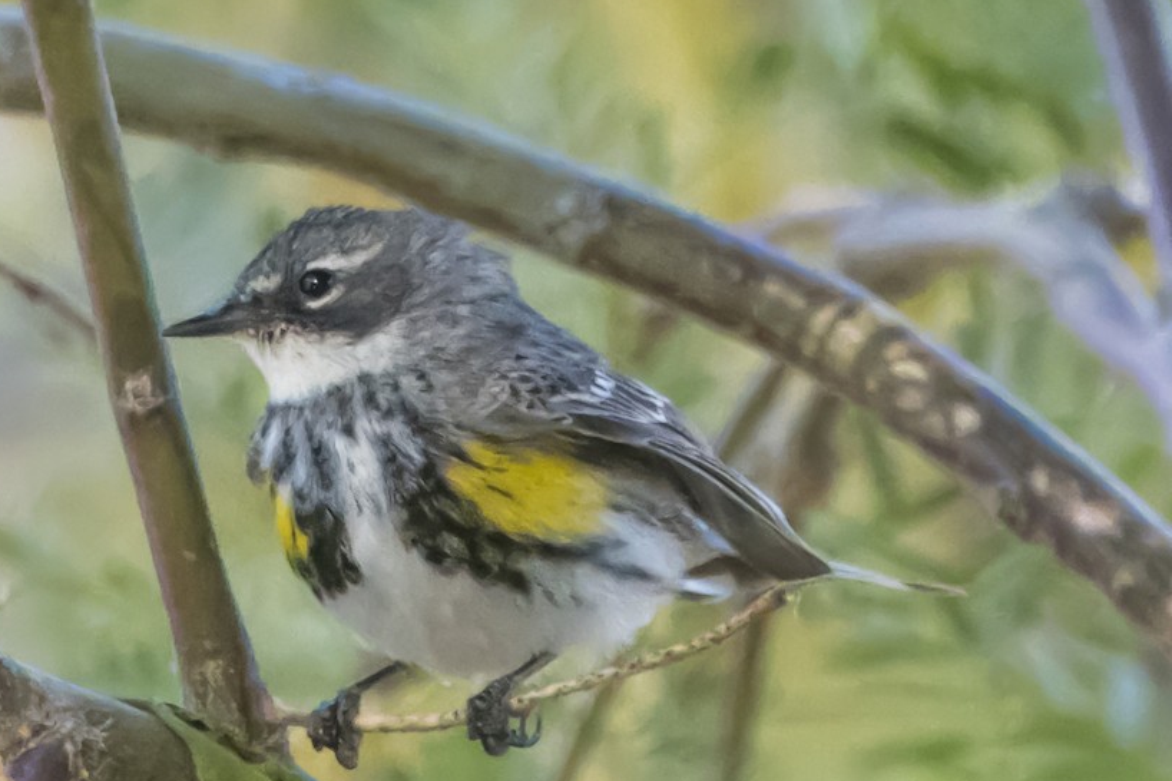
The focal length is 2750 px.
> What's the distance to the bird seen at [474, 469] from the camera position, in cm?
Estimated at 38cm.
